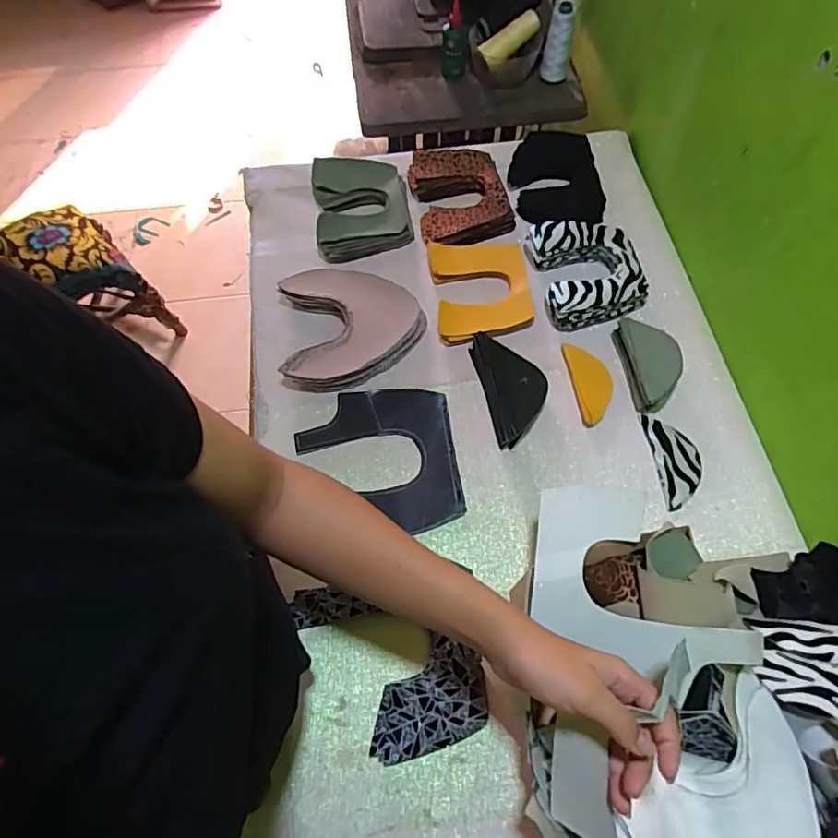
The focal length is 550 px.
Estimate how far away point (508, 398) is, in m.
0.654
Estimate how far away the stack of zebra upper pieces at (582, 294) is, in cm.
73.9
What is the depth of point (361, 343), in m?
0.678
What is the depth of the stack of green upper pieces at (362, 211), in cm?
79.1
